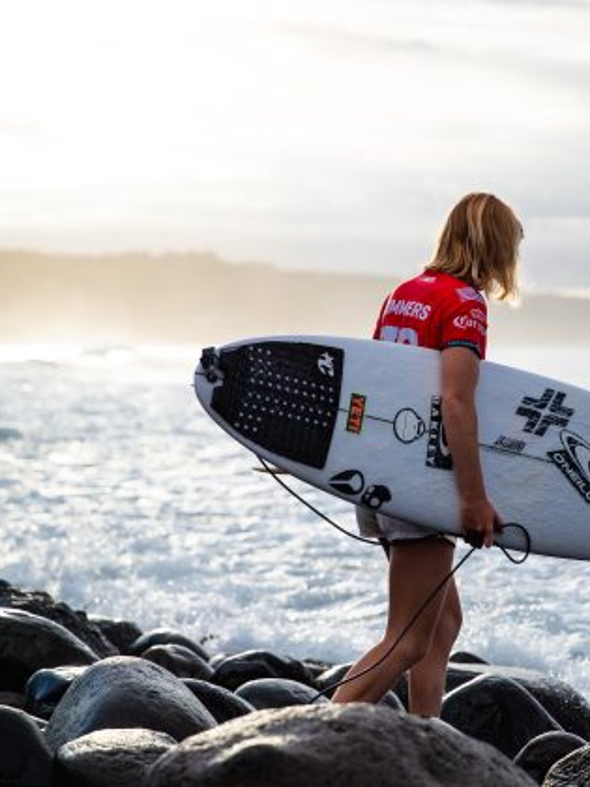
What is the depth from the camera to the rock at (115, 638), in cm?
764.8
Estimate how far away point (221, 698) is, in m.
5.113
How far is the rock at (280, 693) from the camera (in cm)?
564.5
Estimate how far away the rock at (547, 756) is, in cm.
462.9
